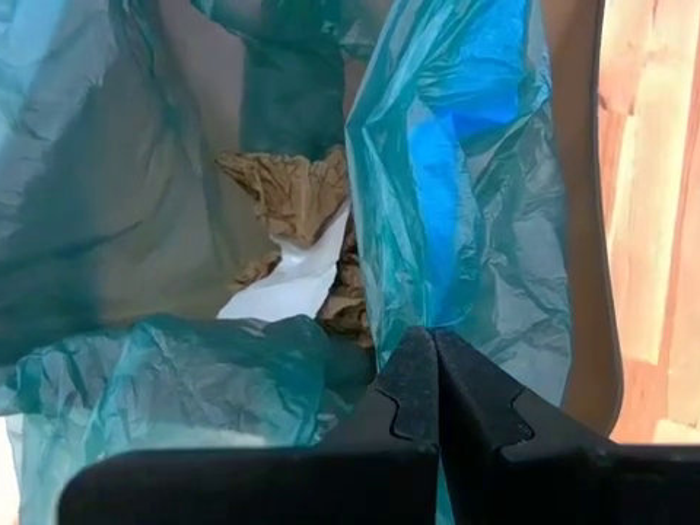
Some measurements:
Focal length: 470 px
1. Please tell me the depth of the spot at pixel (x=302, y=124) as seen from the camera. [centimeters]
24.2 centimeters
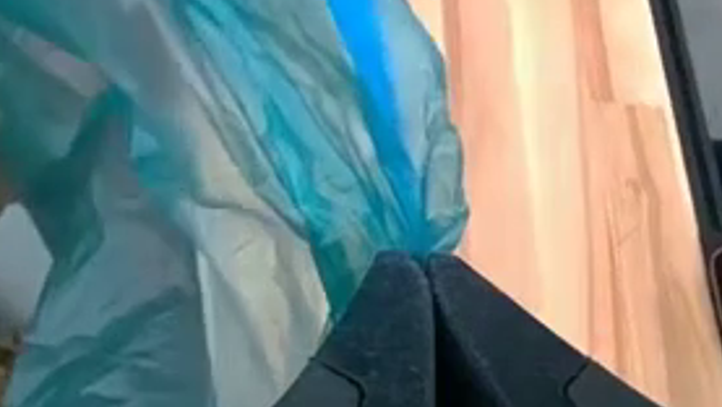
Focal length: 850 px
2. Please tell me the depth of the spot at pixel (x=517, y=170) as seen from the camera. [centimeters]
48.5 centimeters
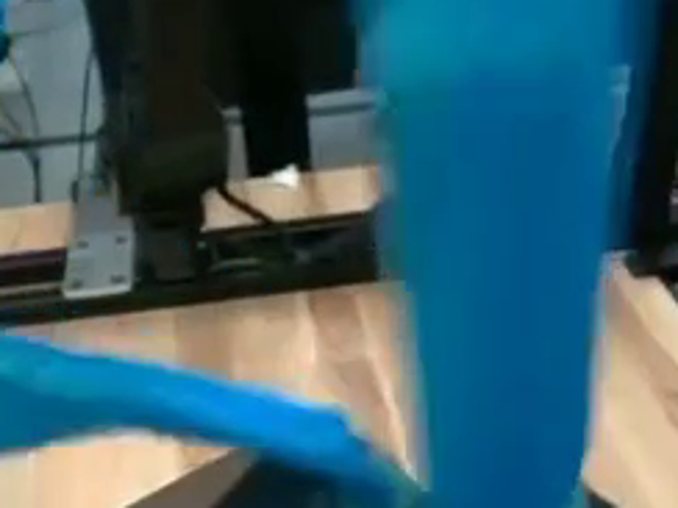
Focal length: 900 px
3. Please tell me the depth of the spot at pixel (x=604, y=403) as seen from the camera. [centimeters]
57.0 centimeters
